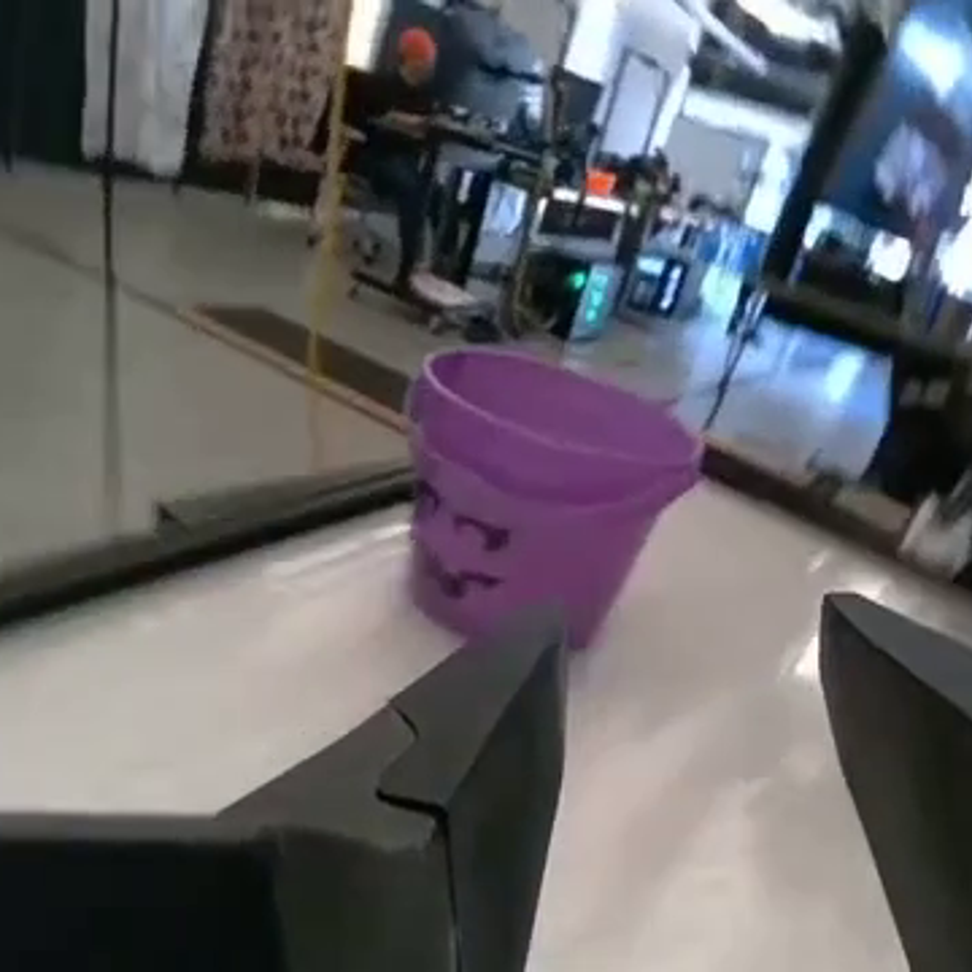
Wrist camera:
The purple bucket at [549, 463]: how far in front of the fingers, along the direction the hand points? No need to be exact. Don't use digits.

twenty-seven centimetres

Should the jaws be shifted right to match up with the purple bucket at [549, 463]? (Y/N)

N

